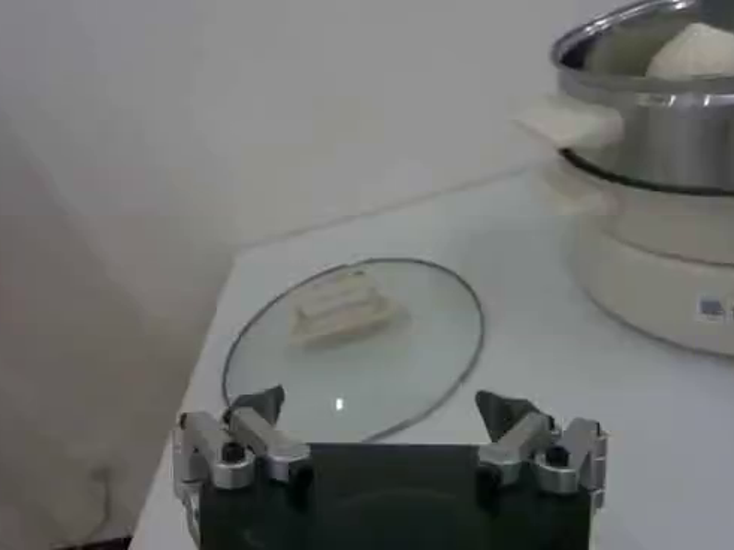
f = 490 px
Tell me which of pixel (32,474) and pixel (310,42) sits nearer to the lens.
Pixel (310,42).
In three-dimensional space, how far apart are pixel (622,236) and pixel (227,215)?
57.2 cm.
How far does the camera sit from pixel (192,114)?
68.4 cm.
Nearer to camera: pixel (622,236), or pixel (227,215)?
Pixel (622,236).
distance camera pixel (90,528)
127.4 cm.
What's the distance from my viewpoint to pixel (701,97)?
28.4 cm.
Length of the straight line joining pixel (310,42) and pixel (192,114)?
19.4 cm.
